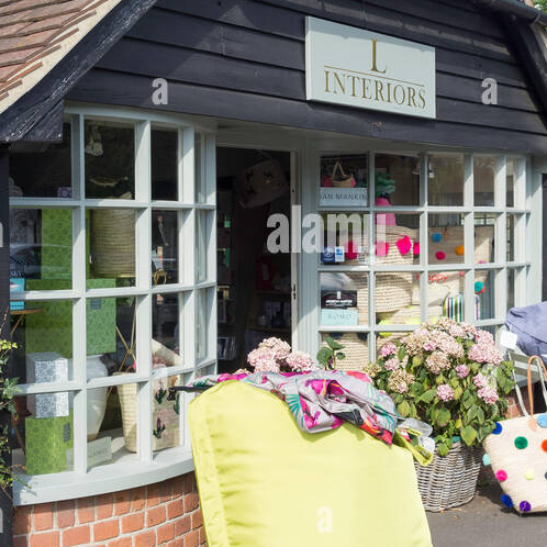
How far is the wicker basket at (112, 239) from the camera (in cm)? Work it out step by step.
Opposite edges: (112, 208), (112, 278)
True size ~ 36.9 cm
Apparent size = 278 - 208 = 70 px
Focal length ~ 1000 px
Depth = focal length * true size / apparent size = 1000 * 36.9 / 70 = 527.1 cm
